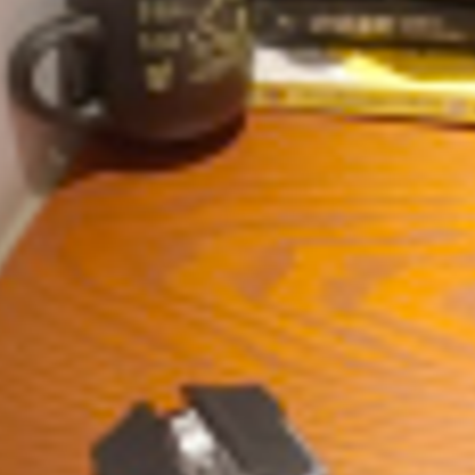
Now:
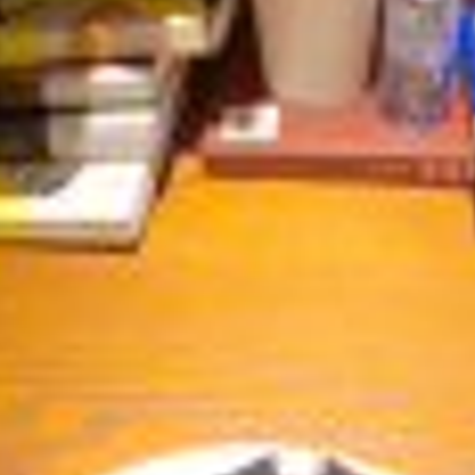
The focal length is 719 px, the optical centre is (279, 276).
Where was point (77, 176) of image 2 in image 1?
out of view
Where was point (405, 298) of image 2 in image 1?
out of view
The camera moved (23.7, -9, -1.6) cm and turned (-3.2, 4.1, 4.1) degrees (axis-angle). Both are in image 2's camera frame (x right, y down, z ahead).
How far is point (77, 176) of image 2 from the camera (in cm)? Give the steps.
Same point in image 1: out of view, so can't triangulate
Estimated depth ≈ 39.1 cm
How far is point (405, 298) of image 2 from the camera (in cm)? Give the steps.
Same point in image 1: out of view, so can't triangulate
Estimated depth ≈ 36.0 cm
